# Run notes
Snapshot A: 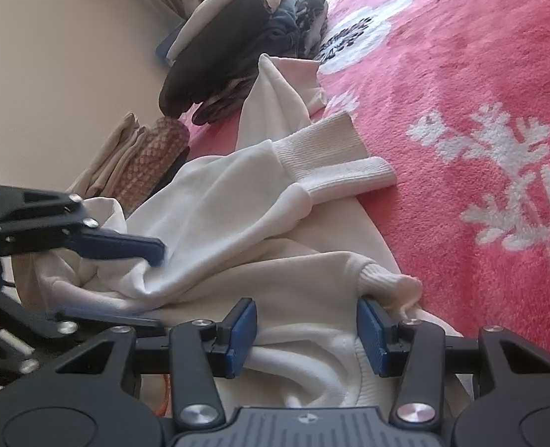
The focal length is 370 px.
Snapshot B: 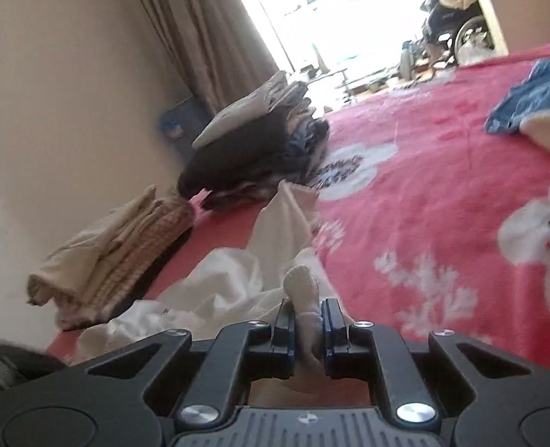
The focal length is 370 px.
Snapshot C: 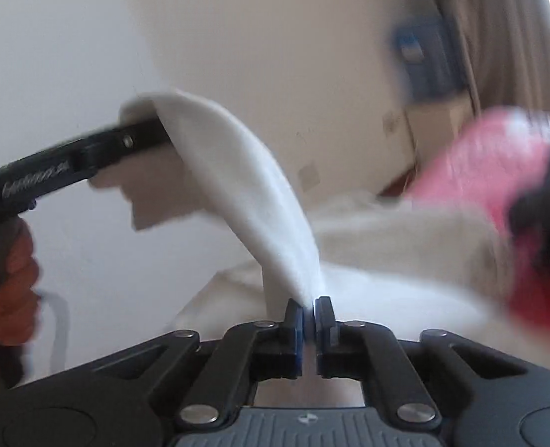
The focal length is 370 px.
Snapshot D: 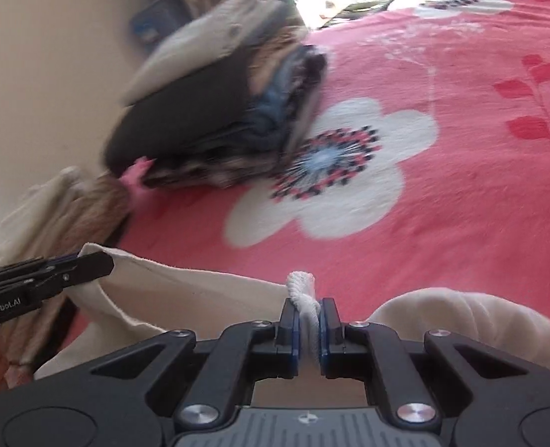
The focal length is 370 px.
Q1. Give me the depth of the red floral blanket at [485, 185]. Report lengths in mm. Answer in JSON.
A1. {"estimate_mm": 253}

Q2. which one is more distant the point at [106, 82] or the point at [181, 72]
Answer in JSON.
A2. {"estimate": "point at [106, 82]"}

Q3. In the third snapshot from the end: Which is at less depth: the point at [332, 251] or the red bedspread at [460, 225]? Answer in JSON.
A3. {"estimate": "red bedspread at [460, 225]"}

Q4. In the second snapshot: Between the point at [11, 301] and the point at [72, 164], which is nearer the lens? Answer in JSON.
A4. {"estimate": "point at [11, 301]"}

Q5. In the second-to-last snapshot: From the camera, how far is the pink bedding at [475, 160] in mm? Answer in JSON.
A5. {"estimate_mm": 628}

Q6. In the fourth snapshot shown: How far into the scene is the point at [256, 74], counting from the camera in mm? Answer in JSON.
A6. {"estimate_mm": 391}

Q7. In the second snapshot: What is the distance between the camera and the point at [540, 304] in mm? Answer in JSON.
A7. {"estimate_mm": 236}

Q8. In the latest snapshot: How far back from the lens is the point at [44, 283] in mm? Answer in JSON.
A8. {"estimate_mm": 202}

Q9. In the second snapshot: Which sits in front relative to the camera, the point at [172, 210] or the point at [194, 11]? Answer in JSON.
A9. {"estimate": "point at [172, 210]"}

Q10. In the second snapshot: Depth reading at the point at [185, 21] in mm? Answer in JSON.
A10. {"estimate_mm": 2051}

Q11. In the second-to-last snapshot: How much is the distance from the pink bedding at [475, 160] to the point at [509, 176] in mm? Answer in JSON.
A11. {"estimate_mm": 97}

